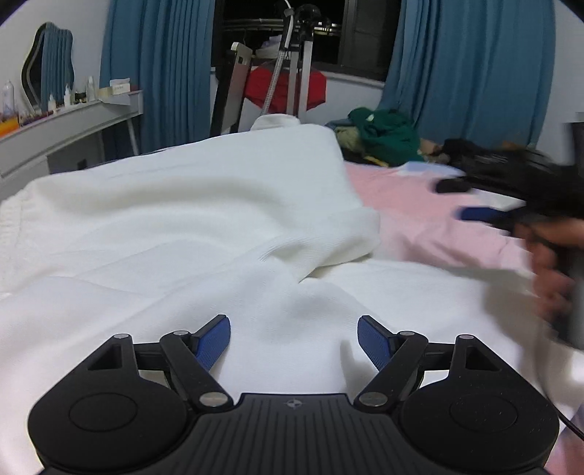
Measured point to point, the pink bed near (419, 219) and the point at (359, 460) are 46.0 cm apart.
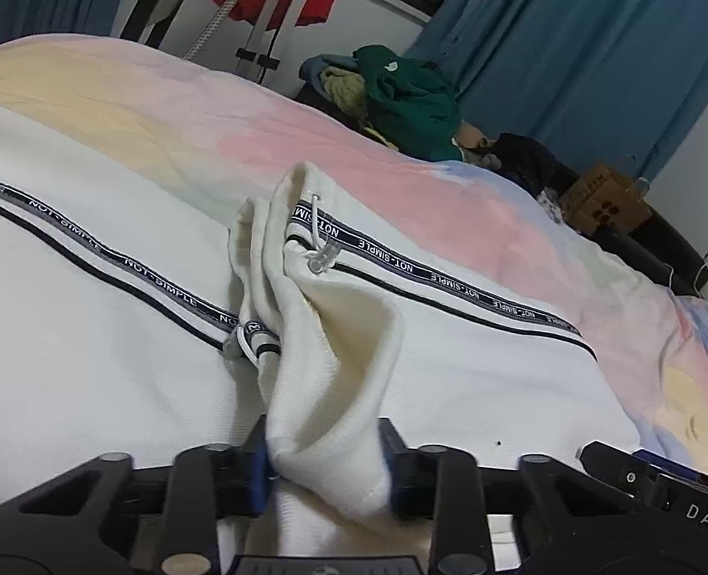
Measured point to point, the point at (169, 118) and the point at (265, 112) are 15.0 cm apart.
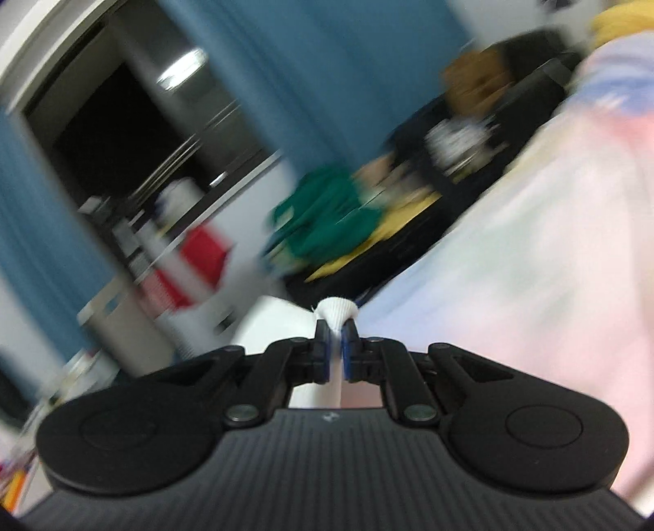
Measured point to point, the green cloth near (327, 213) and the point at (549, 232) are 101.6 cm apart.
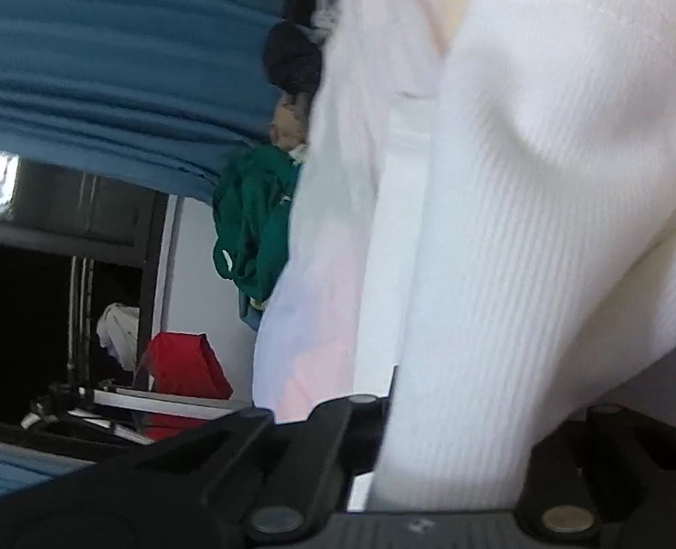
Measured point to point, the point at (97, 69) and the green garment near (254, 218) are 86.1 cm apart.
